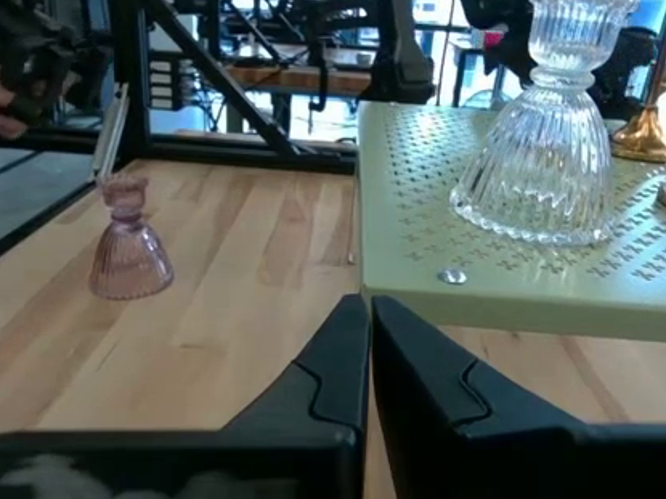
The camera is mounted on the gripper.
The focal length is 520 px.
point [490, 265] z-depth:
18.1 cm.
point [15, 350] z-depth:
36.1 cm.
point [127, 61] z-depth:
71.1 cm.
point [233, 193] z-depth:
66.9 cm.
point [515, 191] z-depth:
21.2 cm.
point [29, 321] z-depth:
39.3 cm.
